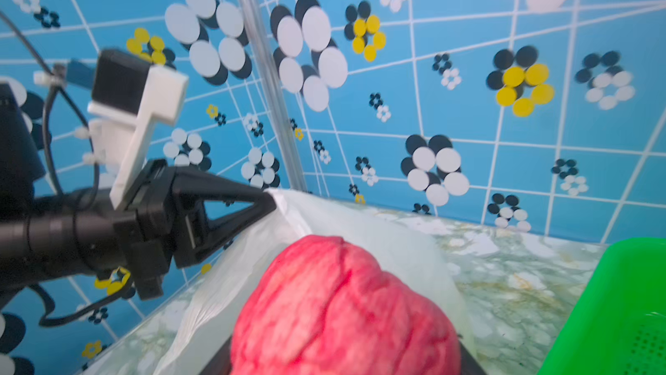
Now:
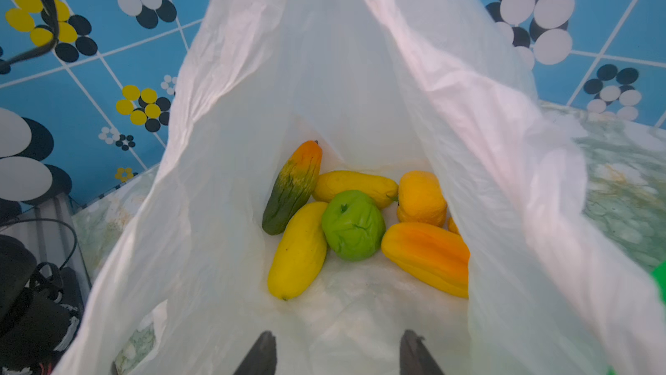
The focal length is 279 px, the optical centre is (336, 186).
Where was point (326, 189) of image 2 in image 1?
hidden
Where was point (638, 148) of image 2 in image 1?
[535, 256]
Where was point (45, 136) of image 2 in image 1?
[18, 327]
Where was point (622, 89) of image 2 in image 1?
[512, 209]
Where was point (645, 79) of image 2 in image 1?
[523, 201]
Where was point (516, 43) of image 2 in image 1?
[431, 182]
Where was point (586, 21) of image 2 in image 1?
[472, 167]
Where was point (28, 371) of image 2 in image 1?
out of view
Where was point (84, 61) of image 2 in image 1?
hidden
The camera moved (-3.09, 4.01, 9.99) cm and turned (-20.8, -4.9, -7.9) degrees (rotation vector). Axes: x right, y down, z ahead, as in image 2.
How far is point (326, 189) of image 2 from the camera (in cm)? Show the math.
In image 1: hidden, so can't triangulate
Estimated depth ~ 37.0 cm
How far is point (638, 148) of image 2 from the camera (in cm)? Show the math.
In image 1: (535, 256)
Lens distortion: small
Without the rotation = (535, 256) rotated by (20.8, 4.9, 7.9) degrees = (559, 183)
Disparity in x = 559 - 638 = -79 px
Pixels from centre = 559 - 336 = 223 px
Depth = (focal length * move right - pixels from centre * move ahead) / disparity = (279 * (-3.09) - 223 * 9.99) / (-79) = (-862.11 - 2227.77) / (-79) = -3089.88 / (-79) = 39.1 cm
